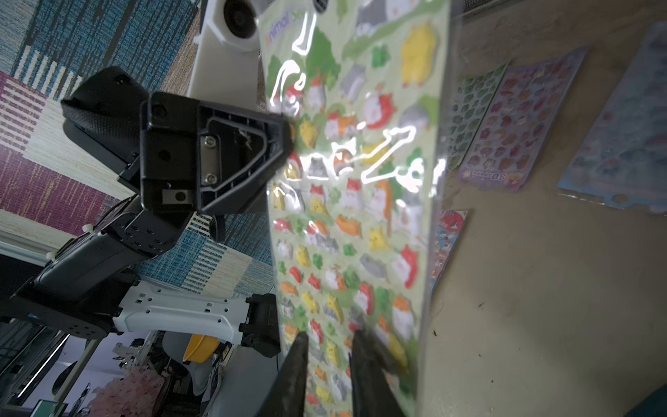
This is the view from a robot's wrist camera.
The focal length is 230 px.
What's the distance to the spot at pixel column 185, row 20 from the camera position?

The spot at pixel column 185, row 20 sits about 0.513 m away.

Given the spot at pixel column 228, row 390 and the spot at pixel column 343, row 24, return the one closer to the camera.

The spot at pixel column 343, row 24 is closest.

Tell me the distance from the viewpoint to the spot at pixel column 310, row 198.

Somewhere near 0.105 m.

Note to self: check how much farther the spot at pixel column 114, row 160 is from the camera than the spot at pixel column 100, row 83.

By about 0.027 m.

